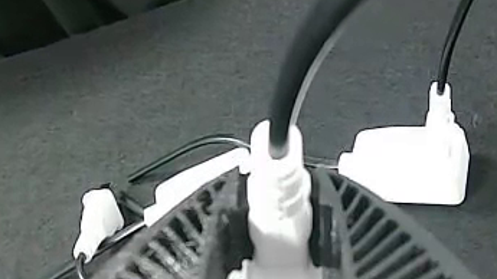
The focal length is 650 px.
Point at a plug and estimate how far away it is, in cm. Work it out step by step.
Position in the image: (281, 248)
Edges: (248, 212), (311, 212)
Apparent span = 311 - 248 = 63 px
Actual span: about 1.2 cm
Distance from the camera = focal length * actual span / apparent span = 650 * 1.2 / 63 = 12.4 cm
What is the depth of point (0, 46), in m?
0.475
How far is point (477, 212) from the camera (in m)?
0.268
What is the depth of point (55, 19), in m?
0.467
